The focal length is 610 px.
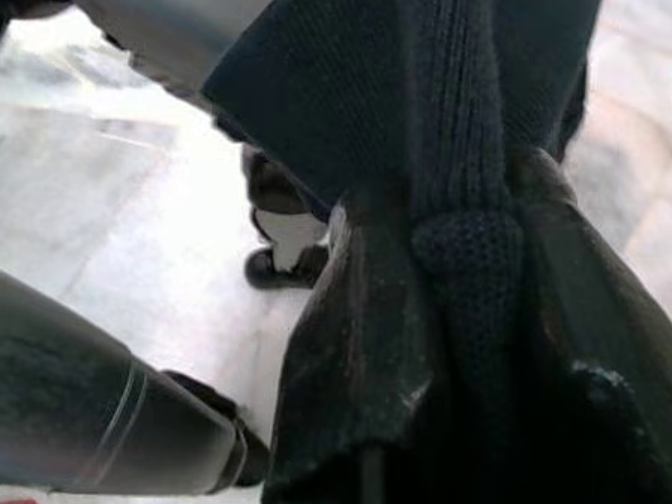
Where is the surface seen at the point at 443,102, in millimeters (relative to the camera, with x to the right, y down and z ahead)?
(12, -17, 67)

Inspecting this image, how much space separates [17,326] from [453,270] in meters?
0.279

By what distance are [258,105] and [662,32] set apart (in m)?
1.111

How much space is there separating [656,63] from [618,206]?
0.277m

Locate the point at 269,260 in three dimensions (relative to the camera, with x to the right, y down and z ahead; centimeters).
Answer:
(-8.6, 1.0, 81.6)

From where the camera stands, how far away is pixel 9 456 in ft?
0.973

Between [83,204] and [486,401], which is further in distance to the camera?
[83,204]

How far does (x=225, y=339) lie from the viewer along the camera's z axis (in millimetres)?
861

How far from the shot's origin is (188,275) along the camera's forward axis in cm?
88.8

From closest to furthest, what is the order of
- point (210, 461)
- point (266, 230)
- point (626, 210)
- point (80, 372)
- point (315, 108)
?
point (315, 108), point (80, 372), point (210, 461), point (266, 230), point (626, 210)

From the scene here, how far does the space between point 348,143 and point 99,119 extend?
95.4 centimetres

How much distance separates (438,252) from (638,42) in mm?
1109

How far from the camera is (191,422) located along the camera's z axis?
40.0cm

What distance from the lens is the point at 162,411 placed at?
36.7 cm

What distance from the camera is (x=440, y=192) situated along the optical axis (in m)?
0.066

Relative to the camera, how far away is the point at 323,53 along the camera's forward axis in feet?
0.319

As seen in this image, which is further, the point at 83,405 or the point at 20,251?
the point at 20,251

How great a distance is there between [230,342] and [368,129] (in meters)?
0.790

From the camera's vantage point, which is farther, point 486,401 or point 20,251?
point 20,251

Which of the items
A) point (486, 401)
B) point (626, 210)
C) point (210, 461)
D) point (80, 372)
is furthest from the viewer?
point (626, 210)

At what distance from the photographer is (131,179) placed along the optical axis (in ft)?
3.054

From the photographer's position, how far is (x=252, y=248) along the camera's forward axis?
0.895 m

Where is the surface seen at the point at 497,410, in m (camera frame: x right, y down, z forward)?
(0.016, 0.016, 0.061)
